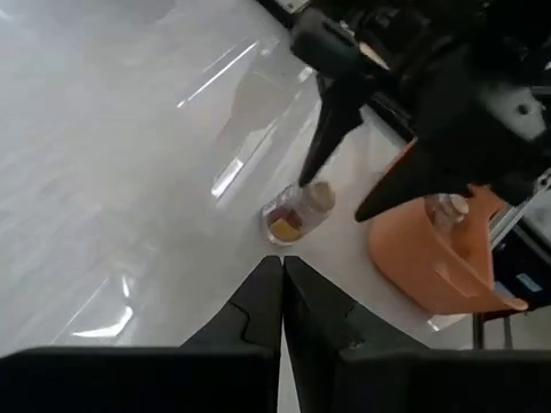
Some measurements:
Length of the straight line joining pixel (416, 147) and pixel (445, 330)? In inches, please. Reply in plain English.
The Euclidean distance from pixel (416, 147) to pixel (445, 330) measures 8.8in.

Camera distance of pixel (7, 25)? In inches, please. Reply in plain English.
From where the picture was taken, pixel (7, 25) is about 10.3in away.

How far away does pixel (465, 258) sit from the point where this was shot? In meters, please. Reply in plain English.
In this image, the depth of pixel (465, 258) is roughly 0.431m.

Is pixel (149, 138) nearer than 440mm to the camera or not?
Yes

